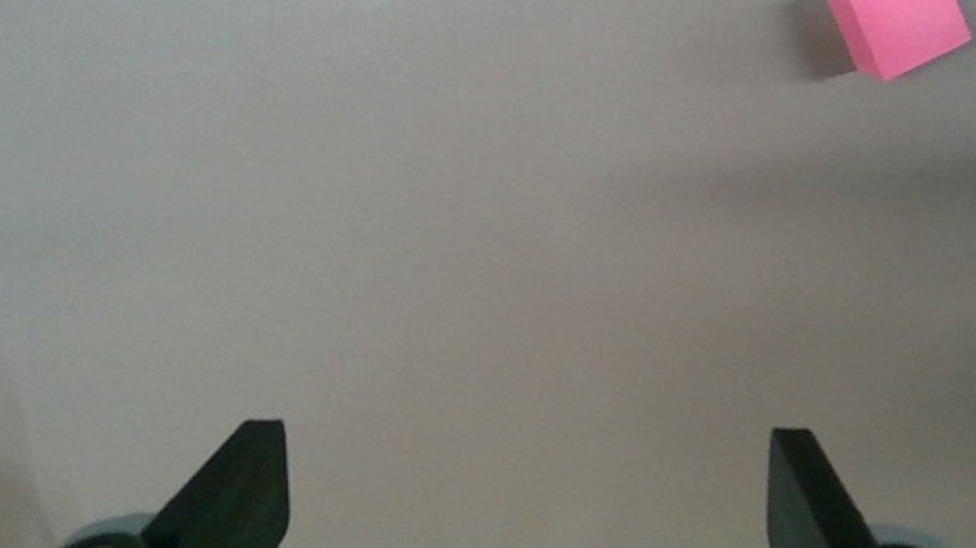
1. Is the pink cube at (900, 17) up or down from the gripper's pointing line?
up
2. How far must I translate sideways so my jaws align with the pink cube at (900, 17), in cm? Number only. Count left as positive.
-20.9
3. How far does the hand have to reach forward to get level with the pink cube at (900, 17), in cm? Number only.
35.6
